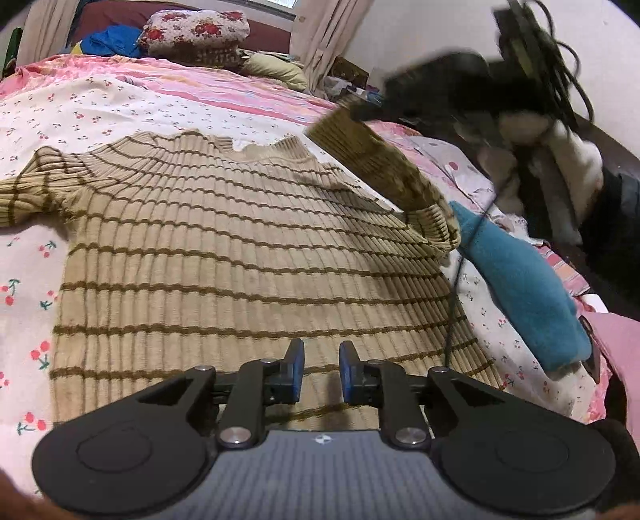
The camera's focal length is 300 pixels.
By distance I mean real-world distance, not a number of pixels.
Between pixel (261, 385) and pixel (84, 251), the distance is 0.146 m.
Pixel (167, 65) lies at roughly 0.733 m from the camera.
The range from the camera to pixel (529, 326) is 0.333 m.
The depth of pixel (84, 251) is 0.138 m.
